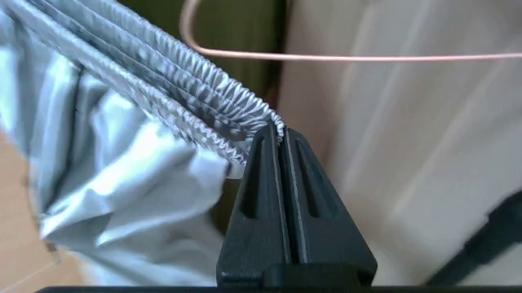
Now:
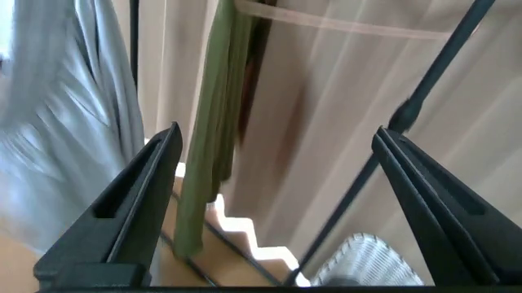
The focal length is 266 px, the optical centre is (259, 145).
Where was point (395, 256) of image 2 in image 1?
out of view
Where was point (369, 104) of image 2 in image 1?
[439, 148]
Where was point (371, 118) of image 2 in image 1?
[442, 168]
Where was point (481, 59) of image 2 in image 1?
out of view
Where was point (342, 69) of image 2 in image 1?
[395, 97]
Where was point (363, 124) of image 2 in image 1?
[428, 175]
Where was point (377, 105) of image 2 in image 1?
[452, 151]
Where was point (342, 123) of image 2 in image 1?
[395, 169]
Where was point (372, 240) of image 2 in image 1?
out of view
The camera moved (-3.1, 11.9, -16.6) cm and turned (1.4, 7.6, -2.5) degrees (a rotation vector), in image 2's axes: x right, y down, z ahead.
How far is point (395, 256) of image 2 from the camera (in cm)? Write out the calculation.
Match in image 1: out of view, so can't triangulate
Depth by eye ~ 60.2 cm
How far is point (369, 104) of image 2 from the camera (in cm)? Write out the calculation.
Match in image 1: (439, 148)
Lens distortion: small
Without the rotation = (439, 148) rotated by (-1.4, -7.6, 2.5) degrees = (391, 161)
Shift in y = 161 - 104 = 57 px
Pixels from centre = 161 - 145 = 16 px
Depth = (focal length * move down - pixels from centre * move ahead) / shift = (266 * 11.9 - 16 * (-16.6)) / 57 = (3165.4 - (-265.6)) / 57 = 3431 / 57 = 60.2 cm
